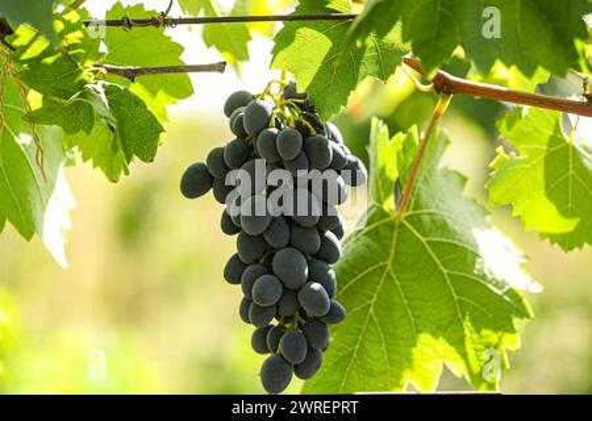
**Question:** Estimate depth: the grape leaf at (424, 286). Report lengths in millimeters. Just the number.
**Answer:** 925

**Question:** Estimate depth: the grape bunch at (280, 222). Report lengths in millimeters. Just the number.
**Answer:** 728

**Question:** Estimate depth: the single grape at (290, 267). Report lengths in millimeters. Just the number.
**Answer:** 719

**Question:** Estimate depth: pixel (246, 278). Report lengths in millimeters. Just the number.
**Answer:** 726

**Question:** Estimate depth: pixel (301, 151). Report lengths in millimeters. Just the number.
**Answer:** 731

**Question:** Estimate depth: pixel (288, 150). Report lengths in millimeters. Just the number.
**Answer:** 718

